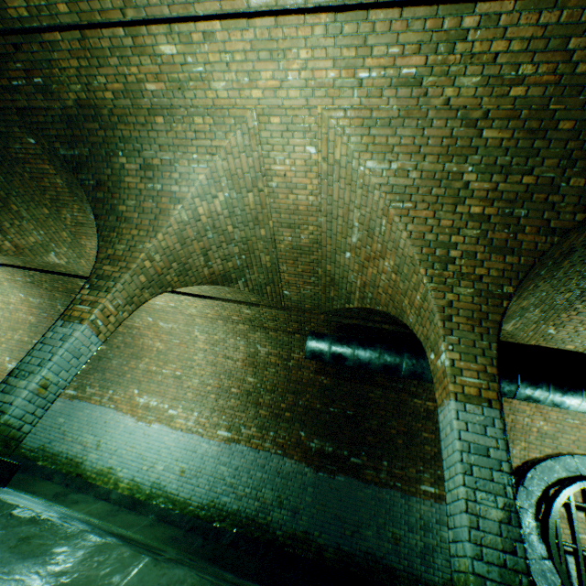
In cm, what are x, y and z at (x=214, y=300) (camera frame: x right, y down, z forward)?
(-192, 19, 720)

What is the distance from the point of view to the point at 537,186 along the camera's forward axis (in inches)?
133

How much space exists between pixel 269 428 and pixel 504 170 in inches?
283

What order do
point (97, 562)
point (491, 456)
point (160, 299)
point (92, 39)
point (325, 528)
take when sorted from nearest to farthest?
point (97, 562), point (491, 456), point (92, 39), point (325, 528), point (160, 299)

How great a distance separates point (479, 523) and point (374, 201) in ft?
11.5

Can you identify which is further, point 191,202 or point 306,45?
point 191,202

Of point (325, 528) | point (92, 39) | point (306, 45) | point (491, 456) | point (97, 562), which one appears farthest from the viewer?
point (325, 528)

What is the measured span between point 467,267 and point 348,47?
279cm

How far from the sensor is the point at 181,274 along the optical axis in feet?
17.2

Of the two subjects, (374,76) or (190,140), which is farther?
(190,140)

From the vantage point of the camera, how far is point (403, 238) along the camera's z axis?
385 centimetres

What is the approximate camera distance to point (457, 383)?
303cm

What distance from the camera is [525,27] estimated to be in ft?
8.61

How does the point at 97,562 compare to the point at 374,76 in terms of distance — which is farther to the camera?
the point at 374,76

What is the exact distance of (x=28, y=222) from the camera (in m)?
6.54

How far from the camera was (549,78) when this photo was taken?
2.83 metres

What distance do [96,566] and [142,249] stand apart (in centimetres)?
375

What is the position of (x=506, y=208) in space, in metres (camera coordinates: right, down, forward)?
(2.56, -1.01, 3.51)

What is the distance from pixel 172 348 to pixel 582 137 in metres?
9.34

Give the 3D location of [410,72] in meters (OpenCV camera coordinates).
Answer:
(1.23, -2.30, 3.06)

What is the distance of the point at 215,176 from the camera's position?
4418mm

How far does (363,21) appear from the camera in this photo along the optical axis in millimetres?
2865

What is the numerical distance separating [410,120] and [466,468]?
3667 mm
